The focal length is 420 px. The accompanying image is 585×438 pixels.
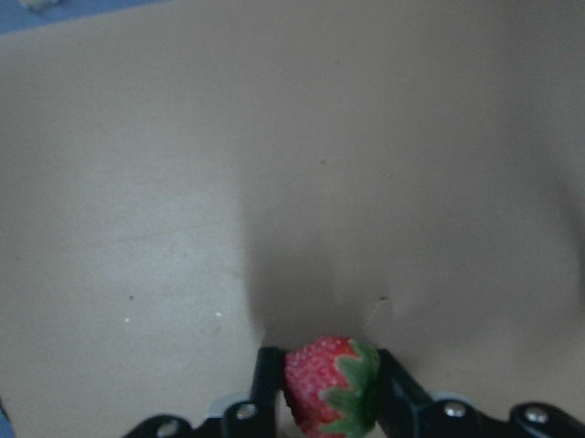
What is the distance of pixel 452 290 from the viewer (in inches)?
5.73

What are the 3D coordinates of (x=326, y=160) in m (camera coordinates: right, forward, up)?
(0.011, 0.137, 0.020)

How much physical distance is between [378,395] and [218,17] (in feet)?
0.43

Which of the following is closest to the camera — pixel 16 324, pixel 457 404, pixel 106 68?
pixel 457 404

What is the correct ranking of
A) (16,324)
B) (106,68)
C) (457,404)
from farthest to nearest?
(16,324)
(106,68)
(457,404)

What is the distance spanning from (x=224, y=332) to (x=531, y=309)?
10.7cm

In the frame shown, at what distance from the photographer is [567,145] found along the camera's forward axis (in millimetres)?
133

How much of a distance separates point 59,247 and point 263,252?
0.07 meters

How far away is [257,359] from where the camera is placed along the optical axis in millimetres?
148

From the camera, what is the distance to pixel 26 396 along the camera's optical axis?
16.0cm

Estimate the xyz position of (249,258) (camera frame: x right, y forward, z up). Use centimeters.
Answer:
(-1.5, 14.5, -1.3)

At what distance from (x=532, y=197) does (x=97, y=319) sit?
155 mm

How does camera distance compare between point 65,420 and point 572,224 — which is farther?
point 65,420

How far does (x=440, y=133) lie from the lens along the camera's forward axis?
5.27 inches

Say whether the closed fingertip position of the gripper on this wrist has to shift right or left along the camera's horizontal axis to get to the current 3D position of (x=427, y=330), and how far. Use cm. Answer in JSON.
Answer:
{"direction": "right", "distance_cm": 3.5}

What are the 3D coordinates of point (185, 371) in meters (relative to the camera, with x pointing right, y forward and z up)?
(-0.040, 0.156, -0.056)

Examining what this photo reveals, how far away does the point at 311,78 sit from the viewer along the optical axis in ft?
0.43

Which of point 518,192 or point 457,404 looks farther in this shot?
point 518,192

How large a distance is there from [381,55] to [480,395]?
0.12m

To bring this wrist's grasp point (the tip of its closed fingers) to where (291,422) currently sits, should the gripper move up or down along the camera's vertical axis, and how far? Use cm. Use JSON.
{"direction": "down", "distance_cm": 1.9}

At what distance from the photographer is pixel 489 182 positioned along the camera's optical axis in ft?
0.45

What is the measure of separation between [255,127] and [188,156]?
0.02 m

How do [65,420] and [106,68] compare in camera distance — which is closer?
[106,68]

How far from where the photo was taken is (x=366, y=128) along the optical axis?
5.29 inches

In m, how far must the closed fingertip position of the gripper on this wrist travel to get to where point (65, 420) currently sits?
0.10

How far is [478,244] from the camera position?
0.14 meters

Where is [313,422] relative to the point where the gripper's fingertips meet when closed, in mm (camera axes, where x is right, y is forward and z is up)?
(-6, -30, -4)
